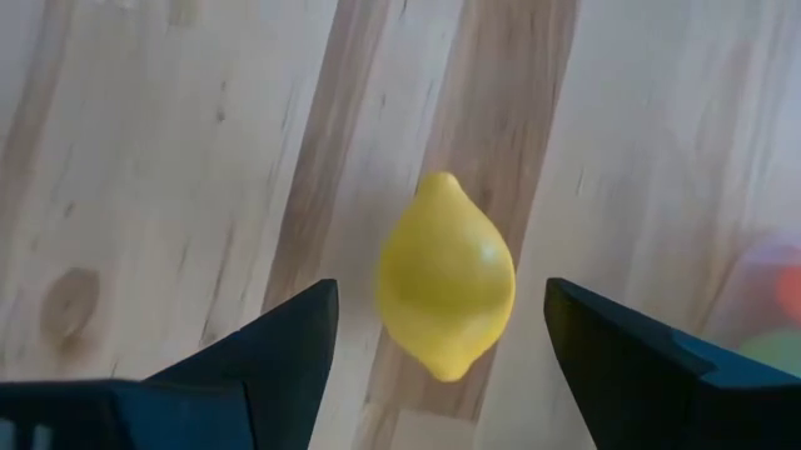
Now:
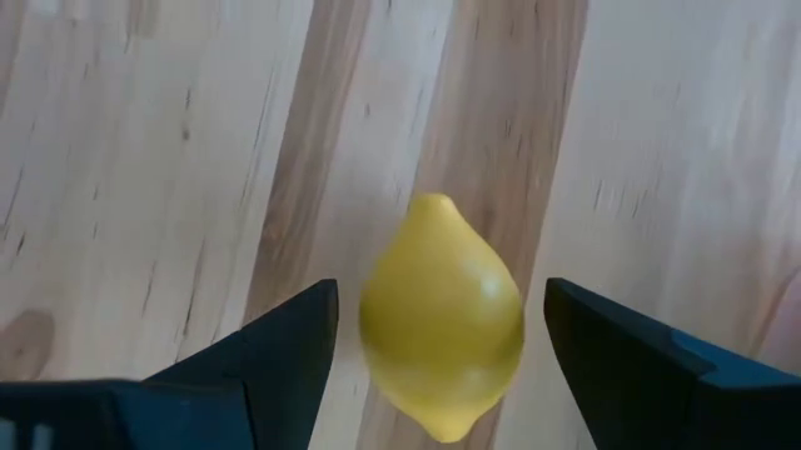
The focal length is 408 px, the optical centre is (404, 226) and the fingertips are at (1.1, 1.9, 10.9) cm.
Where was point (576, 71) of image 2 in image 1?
[564, 74]
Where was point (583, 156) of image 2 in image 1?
[568, 150]
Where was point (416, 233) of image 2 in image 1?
[425, 205]
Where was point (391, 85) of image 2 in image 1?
[404, 79]
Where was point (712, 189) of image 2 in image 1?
[675, 184]
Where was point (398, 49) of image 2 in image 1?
[411, 47]
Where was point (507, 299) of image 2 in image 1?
[502, 263]
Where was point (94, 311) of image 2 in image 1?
[134, 274]
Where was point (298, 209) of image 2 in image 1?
[319, 186]
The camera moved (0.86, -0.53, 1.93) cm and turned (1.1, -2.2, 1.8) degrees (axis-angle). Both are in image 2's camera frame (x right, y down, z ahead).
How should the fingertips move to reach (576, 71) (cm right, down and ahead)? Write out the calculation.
In image 1: (564, 74)
Lens distortion: small
Without the rotation = (564, 74) rotated by (-1.1, 2.2, -1.8) degrees = (576, 75)
Shift in y = 75 − 71 = 4 px, too small to triangulate
Estimated depth ≈ 13.5 cm
Right of the camera = (x − centre x) × depth / focal length = (576 − 404) × 13.5 / 408 = 5.7 cm
Down from the camera = (y − centre y) × depth / focal length = (71 − 226) × 13.5 / 408 = -5.1 cm
Offset = (right, down, depth) − fingertips = (5.7, -5.1, 13.5) − (1.1, 1.9, 10.9) = (4.6, -7.0, 2.6) cm
Would closing now pinch that exact spot? no
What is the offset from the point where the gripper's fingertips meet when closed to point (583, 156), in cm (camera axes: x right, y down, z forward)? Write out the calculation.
In image 1: (568, 150)
Lens distortion: small
Without the rotation = (568, 150) rotated by (-1.1, 2.2, -1.8) degrees = (583, 151)
Shift in y = 151 − 156 = -5 px, too small to triangulate
Estimated depth ≈ 13.4 cm
Right of the camera = (x − centre x) × depth / focal length = (583 − 404) × 13.4 / 408 = 5.9 cm
Down from the camera = (y − centre y) × depth / focal length = (156 − 226) × 13.4 / 408 = -2.3 cm
Offset = (right, down, depth) − fingertips = (5.9, -2.3, 13.4) − (1.1, 1.9, 10.9) = (4.8, -4.2, 2.5) cm
Would closing now pinch that exact spot? no
